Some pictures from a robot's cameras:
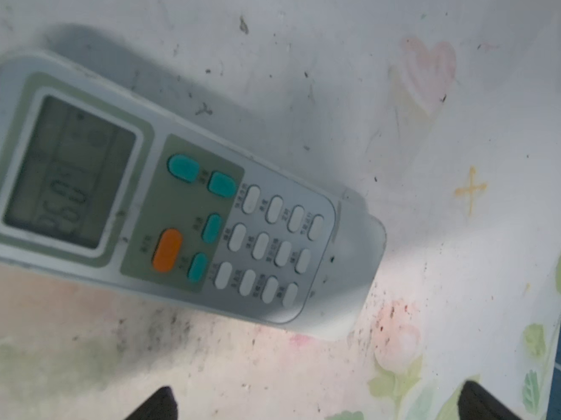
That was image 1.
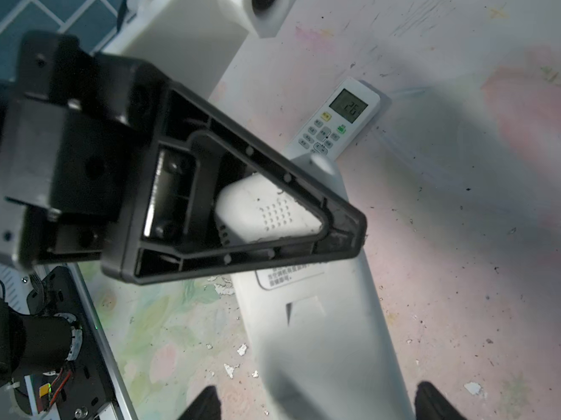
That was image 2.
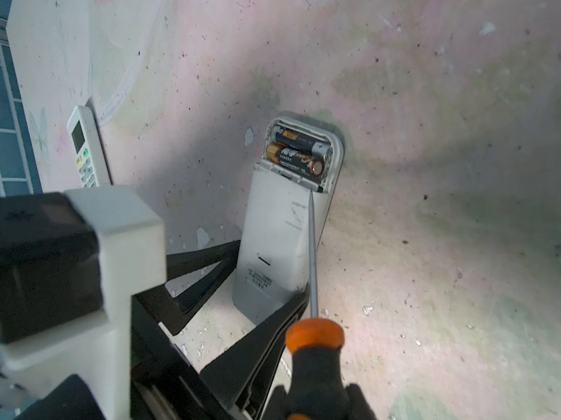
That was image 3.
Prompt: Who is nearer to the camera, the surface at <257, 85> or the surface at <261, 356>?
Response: the surface at <261, 356>

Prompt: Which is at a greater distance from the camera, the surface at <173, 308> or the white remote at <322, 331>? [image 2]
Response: the surface at <173, 308>

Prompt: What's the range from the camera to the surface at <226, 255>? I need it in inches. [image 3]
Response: about 8.1 in

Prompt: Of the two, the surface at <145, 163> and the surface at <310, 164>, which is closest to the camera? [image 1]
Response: the surface at <145, 163>

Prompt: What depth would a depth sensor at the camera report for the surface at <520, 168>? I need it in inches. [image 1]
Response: about 6.6 in

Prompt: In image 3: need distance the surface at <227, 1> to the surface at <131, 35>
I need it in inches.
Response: about 5.7 in

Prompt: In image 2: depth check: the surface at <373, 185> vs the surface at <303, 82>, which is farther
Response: the surface at <303, 82>

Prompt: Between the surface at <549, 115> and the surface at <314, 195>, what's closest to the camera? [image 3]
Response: the surface at <549, 115>

